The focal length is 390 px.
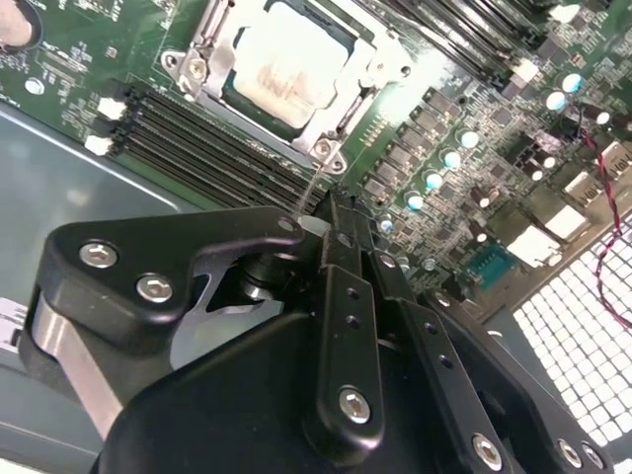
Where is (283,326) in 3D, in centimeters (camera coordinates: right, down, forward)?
(-0.6, 1.9, 8.2)

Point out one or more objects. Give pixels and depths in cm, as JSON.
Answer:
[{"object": "cpu cover", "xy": [349, 98], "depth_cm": 18.4}, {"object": "thin silver locking lever", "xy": [310, 187], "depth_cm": 21.2}]

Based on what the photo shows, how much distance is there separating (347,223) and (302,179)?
81 mm

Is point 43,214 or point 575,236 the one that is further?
point 43,214

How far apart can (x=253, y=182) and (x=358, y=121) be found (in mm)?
63

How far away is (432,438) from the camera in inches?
2.70

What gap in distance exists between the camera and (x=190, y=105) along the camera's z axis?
0.191 metres

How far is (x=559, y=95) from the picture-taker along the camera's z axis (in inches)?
7.03

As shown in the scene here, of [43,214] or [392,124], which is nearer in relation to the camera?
[392,124]

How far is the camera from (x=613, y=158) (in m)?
0.186

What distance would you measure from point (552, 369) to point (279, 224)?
0.147 m

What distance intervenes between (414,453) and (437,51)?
169 mm

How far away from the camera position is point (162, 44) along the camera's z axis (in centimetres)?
17.8

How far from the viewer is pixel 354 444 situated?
0.188 ft

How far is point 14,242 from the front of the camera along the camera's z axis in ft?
0.789

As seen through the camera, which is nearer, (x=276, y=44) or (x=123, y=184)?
(x=276, y=44)

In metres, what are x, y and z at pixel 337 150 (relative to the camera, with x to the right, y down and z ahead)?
(0.012, -0.043, 0.198)

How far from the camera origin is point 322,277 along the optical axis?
97mm
